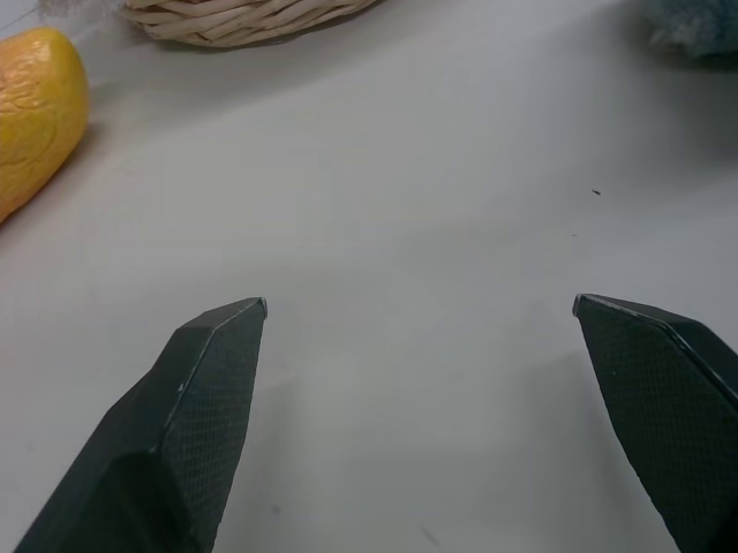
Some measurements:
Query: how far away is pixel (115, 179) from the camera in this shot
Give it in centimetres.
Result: Roughly 18.3 cm from the viewpoint.
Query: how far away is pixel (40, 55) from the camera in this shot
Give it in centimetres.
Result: Roughly 16.8 cm from the viewpoint.
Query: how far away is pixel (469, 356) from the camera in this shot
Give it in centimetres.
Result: Roughly 10.9 cm from the viewpoint.
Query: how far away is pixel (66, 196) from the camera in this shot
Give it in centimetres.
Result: Roughly 18.2 cm from the viewpoint.
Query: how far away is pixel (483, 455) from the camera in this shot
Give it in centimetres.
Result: Roughly 9.7 cm from the viewpoint.
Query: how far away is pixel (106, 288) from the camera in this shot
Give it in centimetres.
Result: Roughly 15.0 cm from the viewpoint.
